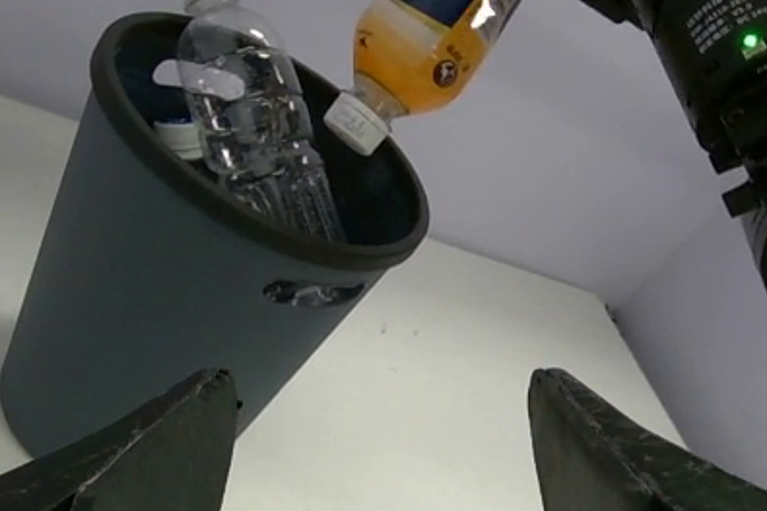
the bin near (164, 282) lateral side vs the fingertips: left
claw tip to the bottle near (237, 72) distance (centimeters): 31.4
